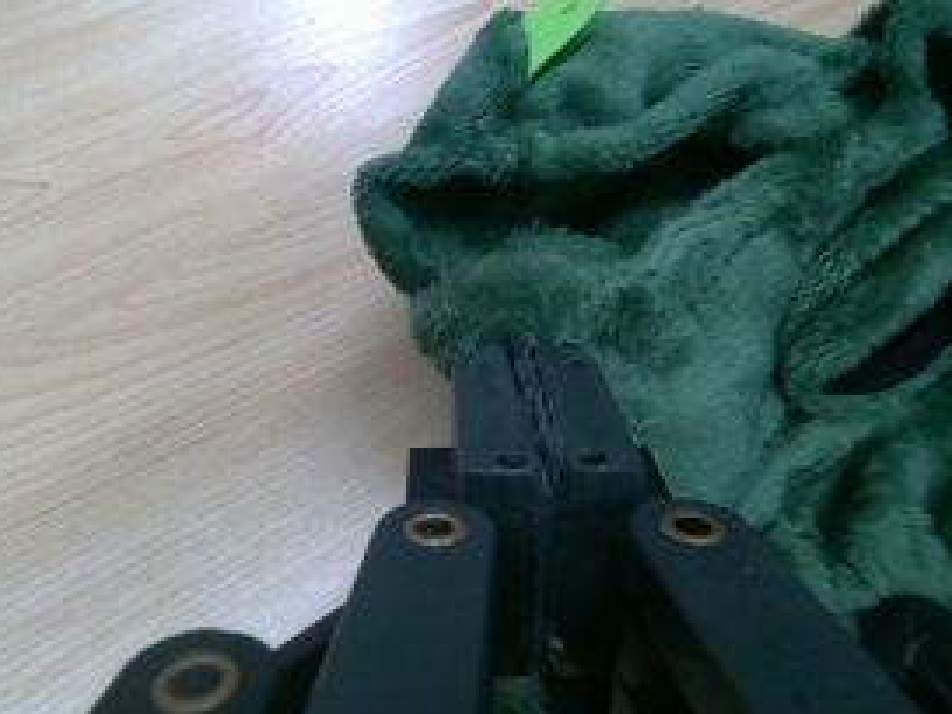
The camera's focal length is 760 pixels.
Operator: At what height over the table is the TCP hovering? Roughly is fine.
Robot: To bring its tips level with the table, the hand must descend 7 cm.
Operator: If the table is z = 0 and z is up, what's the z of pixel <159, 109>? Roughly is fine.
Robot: Measured up from the table, pixel <159, 109> is at 0 cm.
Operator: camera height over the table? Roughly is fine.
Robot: The lens's height over the table is 17 cm.
